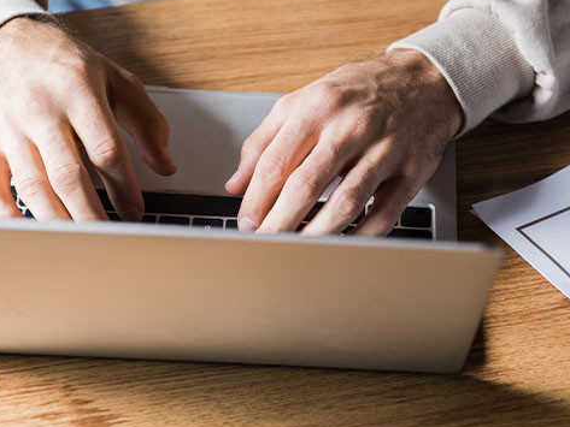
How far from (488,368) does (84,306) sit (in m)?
0.30

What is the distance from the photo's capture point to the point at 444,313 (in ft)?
1.62

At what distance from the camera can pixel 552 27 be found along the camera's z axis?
71 centimetres

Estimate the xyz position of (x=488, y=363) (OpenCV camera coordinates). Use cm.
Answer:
(16, 12, 59)

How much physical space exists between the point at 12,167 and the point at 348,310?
12.7 inches

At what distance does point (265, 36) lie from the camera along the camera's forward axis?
0.82 meters

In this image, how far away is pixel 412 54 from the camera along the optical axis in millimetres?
729

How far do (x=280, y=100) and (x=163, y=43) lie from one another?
0.19 meters

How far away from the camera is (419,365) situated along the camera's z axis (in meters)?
0.57

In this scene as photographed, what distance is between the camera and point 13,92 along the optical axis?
0.69 meters

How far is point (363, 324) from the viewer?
512mm

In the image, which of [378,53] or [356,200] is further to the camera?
[378,53]

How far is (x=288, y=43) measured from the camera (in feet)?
2.67

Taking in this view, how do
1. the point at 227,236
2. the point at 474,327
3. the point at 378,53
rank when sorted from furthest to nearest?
the point at 378,53 > the point at 474,327 > the point at 227,236

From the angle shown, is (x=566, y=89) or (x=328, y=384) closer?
(x=328, y=384)

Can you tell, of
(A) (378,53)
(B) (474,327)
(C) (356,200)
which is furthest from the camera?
(A) (378,53)

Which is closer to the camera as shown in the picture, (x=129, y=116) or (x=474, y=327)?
(x=474, y=327)

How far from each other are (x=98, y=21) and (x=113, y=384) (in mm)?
426

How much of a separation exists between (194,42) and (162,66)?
47mm

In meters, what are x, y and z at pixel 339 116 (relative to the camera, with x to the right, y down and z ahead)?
(0.05, -0.09, 0.67)

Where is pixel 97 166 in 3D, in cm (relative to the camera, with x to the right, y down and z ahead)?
(-15, -4, 63)

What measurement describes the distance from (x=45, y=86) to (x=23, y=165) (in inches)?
3.2

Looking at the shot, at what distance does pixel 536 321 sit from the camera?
0.61 metres
